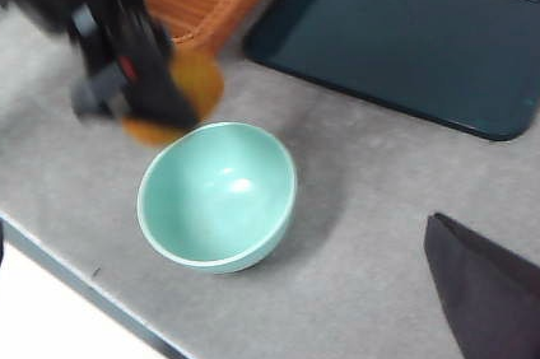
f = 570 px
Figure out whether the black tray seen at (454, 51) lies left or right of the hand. right
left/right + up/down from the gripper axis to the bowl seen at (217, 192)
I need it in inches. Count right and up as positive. 0.1, -6.9
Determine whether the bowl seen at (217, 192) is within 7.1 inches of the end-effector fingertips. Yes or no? No
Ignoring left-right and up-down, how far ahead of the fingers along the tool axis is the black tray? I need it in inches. 14.9
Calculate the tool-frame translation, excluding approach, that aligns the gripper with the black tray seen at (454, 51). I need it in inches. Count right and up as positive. 8.2, -2.9
